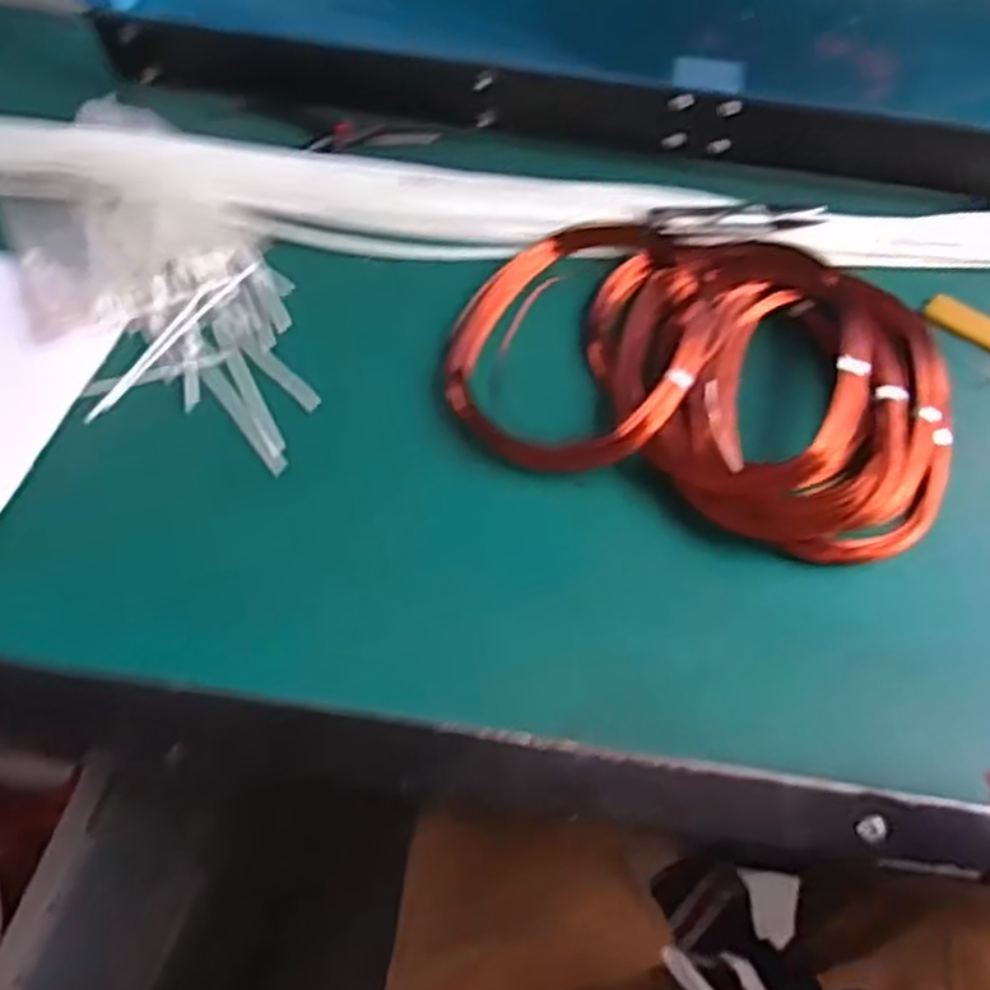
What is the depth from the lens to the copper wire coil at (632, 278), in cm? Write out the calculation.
Opposite edges: (447, 344), (707, 344)
Real size across the view ≈ 13.4 cm
Size in the image = 707 − 447 = 260 px
Focal length ≈ 950 px
Distance from the camera = focal length × real size ÷ size in the image = 950 × 13.4 ÷ 260 = 49.0 cm
